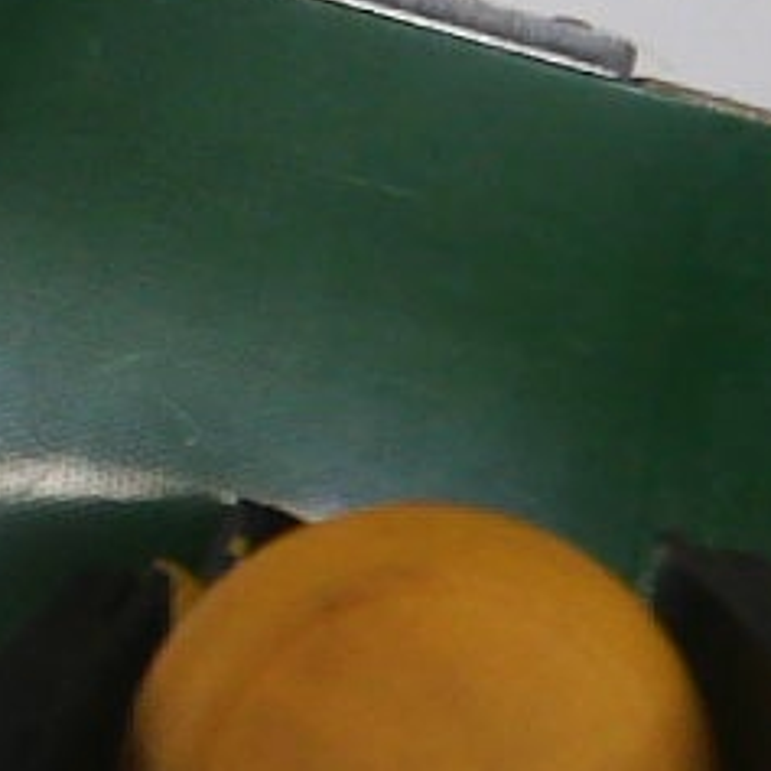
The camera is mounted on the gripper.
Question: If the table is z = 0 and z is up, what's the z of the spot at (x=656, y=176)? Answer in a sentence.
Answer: It's 71 mm up.

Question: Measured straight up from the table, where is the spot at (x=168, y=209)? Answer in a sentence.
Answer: It's 71 mm up.

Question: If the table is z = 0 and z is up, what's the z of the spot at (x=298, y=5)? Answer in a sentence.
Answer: Its height is 72 mm.

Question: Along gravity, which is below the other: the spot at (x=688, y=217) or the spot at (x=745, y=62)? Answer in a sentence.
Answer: The spot at (x=745, y=62) is lower.

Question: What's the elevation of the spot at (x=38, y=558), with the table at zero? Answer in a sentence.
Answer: Its height is 71 mm.

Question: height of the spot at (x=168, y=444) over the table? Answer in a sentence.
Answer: Its height is 71 mm.

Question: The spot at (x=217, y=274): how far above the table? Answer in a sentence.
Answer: It's 71 mm up.

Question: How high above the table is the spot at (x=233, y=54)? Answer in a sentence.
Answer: Its height is 71 mm.

